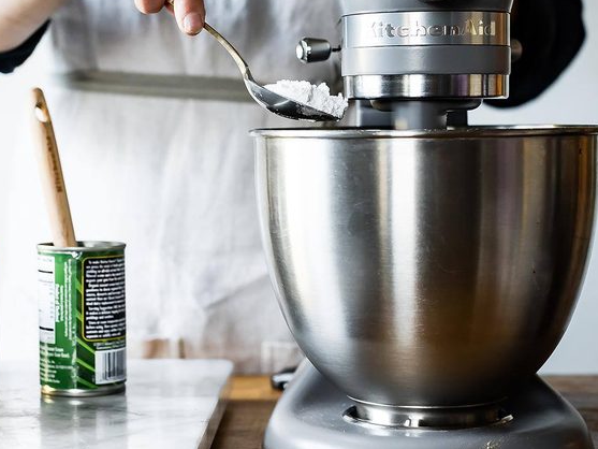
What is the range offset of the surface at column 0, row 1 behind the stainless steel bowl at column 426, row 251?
About 34.4 centimeters.

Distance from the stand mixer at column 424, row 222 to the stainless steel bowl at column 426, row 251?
About 1.7 centimeters.

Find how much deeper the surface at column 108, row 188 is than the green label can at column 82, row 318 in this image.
About 27.4 centimeters.

